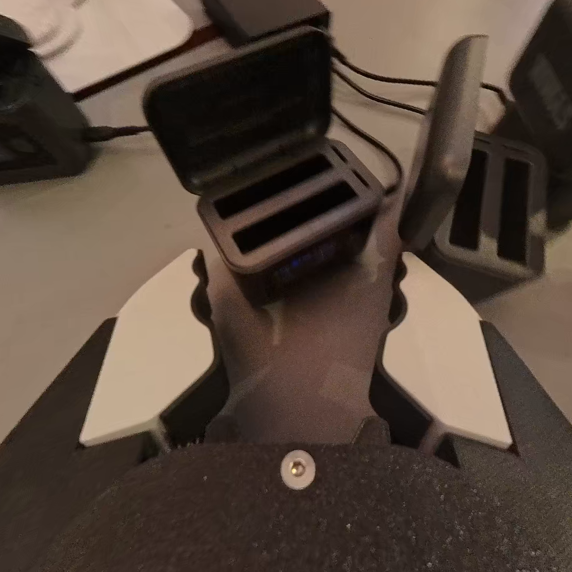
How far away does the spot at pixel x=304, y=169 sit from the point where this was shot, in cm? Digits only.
12.7

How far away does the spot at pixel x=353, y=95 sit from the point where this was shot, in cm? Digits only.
20.7

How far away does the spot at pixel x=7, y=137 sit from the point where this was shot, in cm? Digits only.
15.7

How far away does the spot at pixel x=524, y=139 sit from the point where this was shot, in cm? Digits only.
13.9

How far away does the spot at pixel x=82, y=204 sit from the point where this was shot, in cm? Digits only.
18.4

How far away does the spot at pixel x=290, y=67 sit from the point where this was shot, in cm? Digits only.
10.0

